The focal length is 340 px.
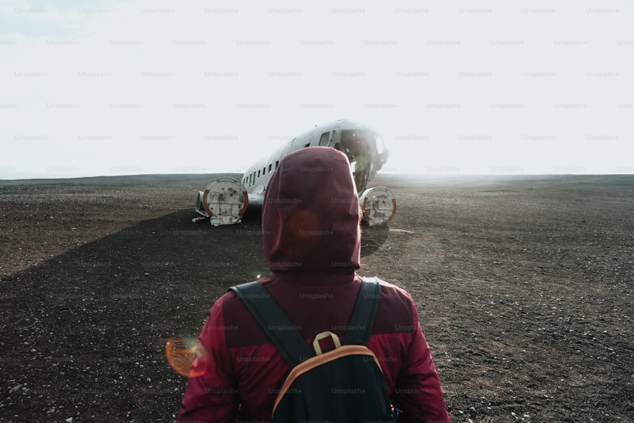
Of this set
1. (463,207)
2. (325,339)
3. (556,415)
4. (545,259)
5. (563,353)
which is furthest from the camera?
(463,207)

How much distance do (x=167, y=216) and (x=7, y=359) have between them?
12.9 m

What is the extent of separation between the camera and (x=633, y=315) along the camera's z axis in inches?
279

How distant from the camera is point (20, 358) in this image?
5070 mm

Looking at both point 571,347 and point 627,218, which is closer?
point 571,347

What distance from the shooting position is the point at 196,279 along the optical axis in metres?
8.70

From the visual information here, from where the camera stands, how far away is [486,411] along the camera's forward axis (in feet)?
14.3

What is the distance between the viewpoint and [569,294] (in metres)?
8.20

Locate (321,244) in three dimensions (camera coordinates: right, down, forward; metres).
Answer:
(0.02, 0.17, 1.72)

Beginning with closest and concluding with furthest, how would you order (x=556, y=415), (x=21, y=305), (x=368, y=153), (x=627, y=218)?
(x=556, y=415) → (x=21, y=305) → (x=368, y=153) → (x=627, y=218)

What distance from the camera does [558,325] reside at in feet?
21.8

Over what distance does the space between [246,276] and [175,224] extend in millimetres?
7862

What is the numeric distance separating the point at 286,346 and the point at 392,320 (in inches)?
22.7

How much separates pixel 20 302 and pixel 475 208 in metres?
23.6

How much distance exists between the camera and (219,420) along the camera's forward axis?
1.72 metres

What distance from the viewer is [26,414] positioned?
13.3 ft

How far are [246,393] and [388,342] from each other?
77 centimetres

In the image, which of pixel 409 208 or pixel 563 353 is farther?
pixel 409 208

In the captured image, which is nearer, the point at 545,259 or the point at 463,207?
the point at 545,259

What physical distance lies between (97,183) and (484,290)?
51.9m

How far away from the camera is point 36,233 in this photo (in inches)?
494

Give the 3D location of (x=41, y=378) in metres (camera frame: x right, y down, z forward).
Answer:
(-3.74, 2.27, 4.65)

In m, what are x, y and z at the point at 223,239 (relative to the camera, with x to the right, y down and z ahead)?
(-3.51, 1.05, 12.84)
